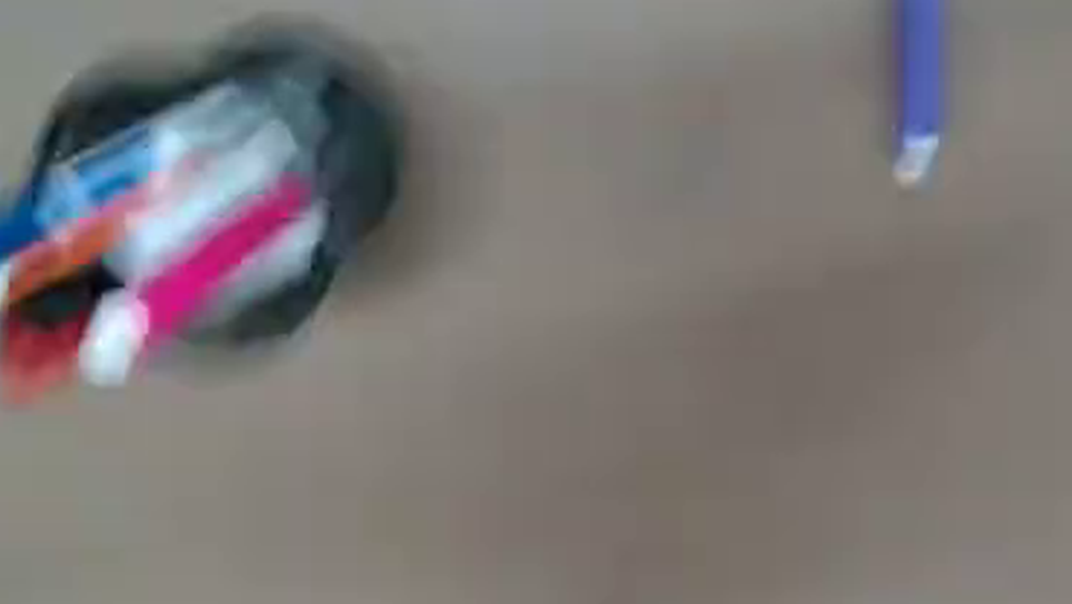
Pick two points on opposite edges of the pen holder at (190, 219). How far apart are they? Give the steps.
Physical span ≈ 8.6 cm
Edges: (127, 70), (217, 346)
Span in the image = √((217 − 127)² + (346 − 70)²) = 290 px
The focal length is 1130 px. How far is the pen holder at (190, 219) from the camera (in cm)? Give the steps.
Depth = focal length × physical span ÷ span in the image = 1130 × 8.6 ÷ 290 = 33.5 cm
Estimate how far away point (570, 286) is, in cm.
44.6
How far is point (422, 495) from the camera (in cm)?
49.6
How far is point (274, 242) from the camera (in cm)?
36.8
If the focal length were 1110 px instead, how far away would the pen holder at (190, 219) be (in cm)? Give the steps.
Depth = focal length × physical span ÷ span in the image = 1110 × 8.6 ÷ 290 = 32.9 cm
